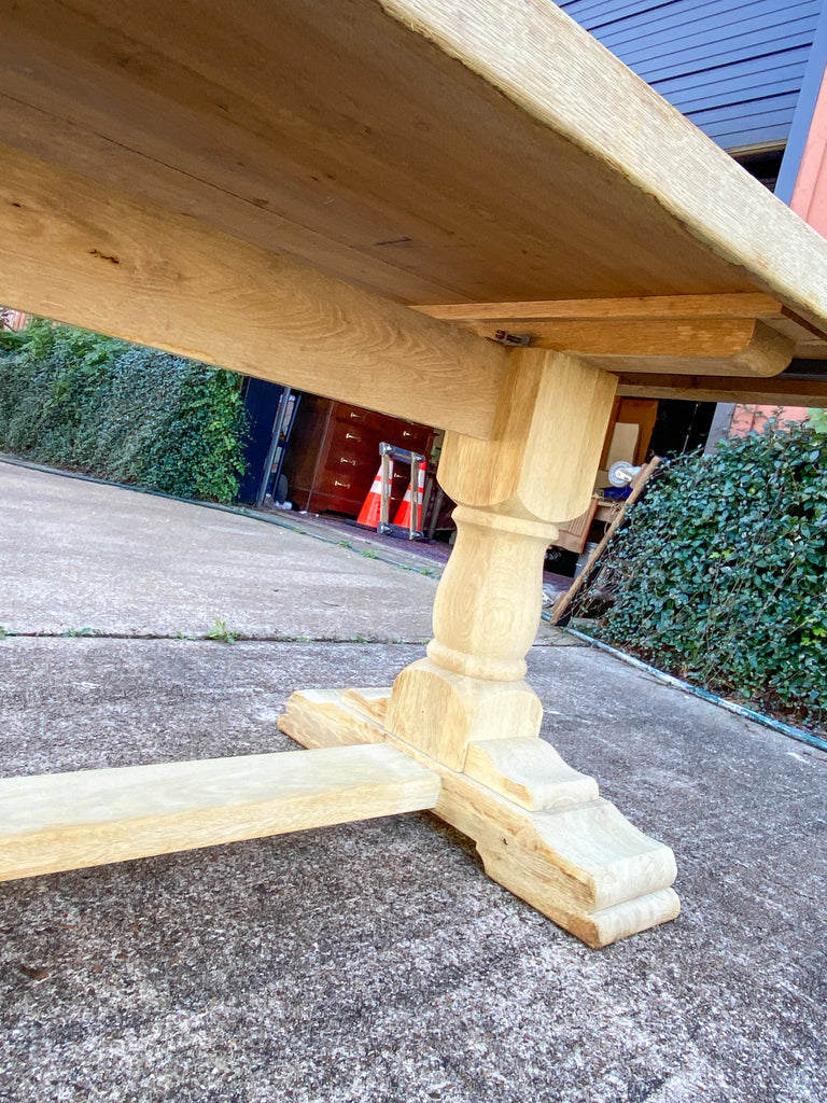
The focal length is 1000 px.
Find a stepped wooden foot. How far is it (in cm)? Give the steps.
Pixel: (520, 819)
Endpoints: (295, 693), (676, 915)
Apparent size = √((676 - 295)² + (915 - 693)²) = 441 px
Real size ≈ 60.2 cm
Distance = focal length · real size / apparent size = 1000 · 60.2 / 441 = 136.5 cm
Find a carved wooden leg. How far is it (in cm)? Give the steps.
Pixel: (489, 669)
Endpoints: (515, 355), (537, 907)
Apparent size = √((537 - 515)² + (907 - 355)²) = 552 px
Real size ≈ 80.7 cm
Distance = focal length · real size / apparent size = 1000 · 80.7 / 552 = 146.2 cm
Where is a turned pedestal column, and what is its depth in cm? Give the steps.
Pixel: (503, 555)
Endpoints: (440, 761), (562, 357)
Apparent size = √((562 - 440)² + (761 - 357)²) = 422 px
Real size ≈ 62.7 cm
Distance = focal length · real size / apparent size = 1000 · 62.7 / 422 = 148.6 cm
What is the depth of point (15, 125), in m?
1.029
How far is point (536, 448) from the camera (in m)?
1.438
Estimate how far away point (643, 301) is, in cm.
124.4
